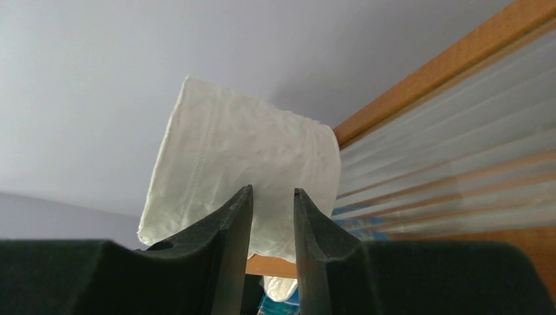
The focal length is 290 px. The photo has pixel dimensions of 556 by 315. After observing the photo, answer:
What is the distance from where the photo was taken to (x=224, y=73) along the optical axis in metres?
0.296

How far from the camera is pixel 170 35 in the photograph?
26.5 cm

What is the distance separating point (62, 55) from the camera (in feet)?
0.999

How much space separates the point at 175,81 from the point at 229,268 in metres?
0.280

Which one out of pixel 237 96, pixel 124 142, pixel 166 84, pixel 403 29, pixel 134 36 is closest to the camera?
pixel 237 96

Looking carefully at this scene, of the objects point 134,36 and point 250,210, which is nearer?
point 250,210

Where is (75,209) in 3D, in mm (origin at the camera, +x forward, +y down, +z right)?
(797, 149, -589)

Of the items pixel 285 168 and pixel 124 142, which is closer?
pixel 285 168

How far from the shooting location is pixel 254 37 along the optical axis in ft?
0.831

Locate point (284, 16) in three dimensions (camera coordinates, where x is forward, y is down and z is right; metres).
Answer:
(0.232, -0.115, 0.001)

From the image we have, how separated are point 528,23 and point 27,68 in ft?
1.466

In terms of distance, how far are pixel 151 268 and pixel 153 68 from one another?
309mm

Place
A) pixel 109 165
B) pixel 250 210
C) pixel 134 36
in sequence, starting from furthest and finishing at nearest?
pixel 109 165 > pixel 134 36 > pixel 250 210

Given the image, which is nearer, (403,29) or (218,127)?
(218,127)

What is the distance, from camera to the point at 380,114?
15.6 centimetres

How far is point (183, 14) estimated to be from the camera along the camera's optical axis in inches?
9.63

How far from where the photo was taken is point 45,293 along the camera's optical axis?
30mm

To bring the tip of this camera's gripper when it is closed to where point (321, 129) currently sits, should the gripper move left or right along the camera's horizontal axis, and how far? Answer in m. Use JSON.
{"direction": "right", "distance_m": 0.030}

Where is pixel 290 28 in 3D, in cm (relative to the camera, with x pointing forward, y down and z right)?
(24.1, -10.8, 0.6)

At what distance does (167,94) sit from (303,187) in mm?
255

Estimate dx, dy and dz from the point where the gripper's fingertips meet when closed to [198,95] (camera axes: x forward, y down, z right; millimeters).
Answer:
(1, -51, -39)

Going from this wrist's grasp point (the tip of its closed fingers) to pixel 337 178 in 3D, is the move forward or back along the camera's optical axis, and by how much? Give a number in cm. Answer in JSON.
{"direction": "forward", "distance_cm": 1.9}

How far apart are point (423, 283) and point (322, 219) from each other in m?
0.068

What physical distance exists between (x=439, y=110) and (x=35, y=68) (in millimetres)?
415

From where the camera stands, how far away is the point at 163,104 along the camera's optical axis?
359mm

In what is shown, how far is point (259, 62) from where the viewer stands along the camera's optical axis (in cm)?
27.8

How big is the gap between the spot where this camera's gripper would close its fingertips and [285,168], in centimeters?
1.5
